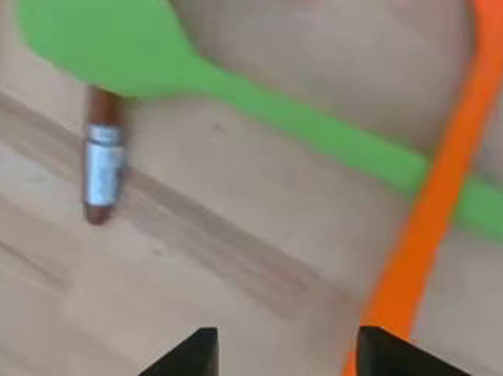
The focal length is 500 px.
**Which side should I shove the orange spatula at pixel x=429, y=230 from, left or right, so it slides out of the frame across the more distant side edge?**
Right

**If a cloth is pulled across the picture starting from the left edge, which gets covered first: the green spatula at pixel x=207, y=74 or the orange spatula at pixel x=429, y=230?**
The green spatula

